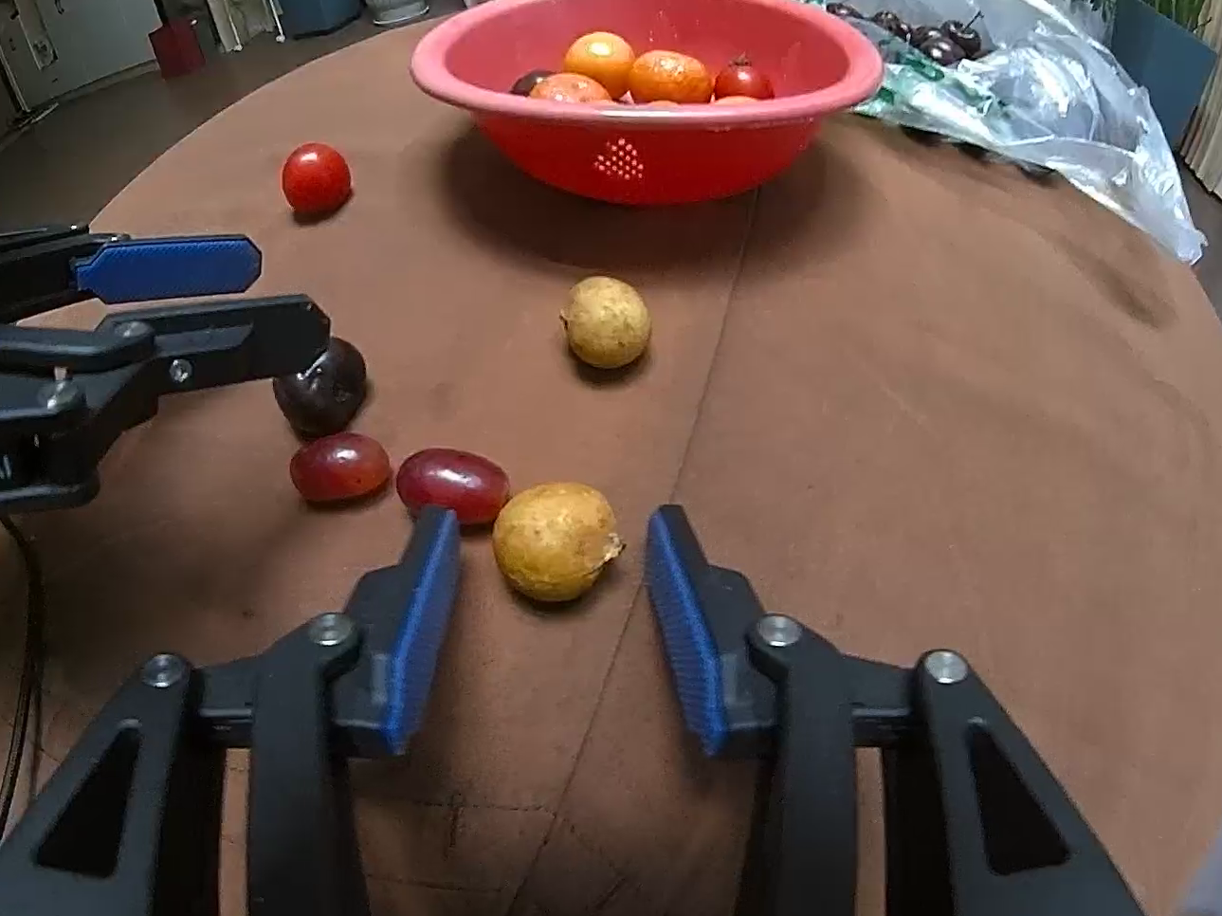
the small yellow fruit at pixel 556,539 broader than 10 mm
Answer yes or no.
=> yes
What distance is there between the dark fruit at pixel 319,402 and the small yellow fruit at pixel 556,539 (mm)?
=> about 81 mm
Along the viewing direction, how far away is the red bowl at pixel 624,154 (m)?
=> about 0.179 m
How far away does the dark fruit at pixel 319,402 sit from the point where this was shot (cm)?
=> about 15.4 cm
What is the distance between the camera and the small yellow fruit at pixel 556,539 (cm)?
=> about 11.6 cm
